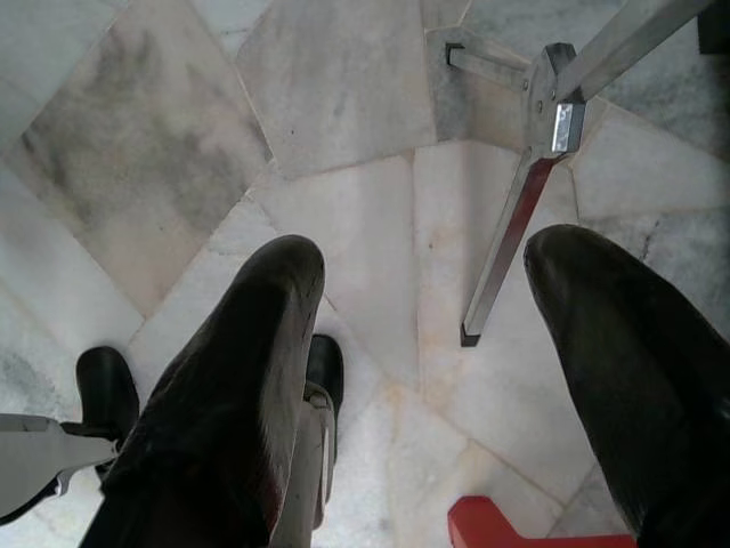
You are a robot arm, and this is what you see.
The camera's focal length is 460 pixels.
does the camera sit more than 12 inches from the spot at (201,233)
a) Yes
b) No
=> a
I'd like the distance from the camera to the spot at (569,481).
a) 43.3 inches
b) 25.3 inches
=> b
Give me the range from the camera to the spot at (47,270).
a) 95.6 inches
b) 25.3 inches
c) 49.2 inches
d) 186.1 inches
=> b
depth from camera for the spot at (139,154)
a) 25.6 inches
b) 14.8 inches
c) 8.6 inches
d) 44.2 inches
=> a
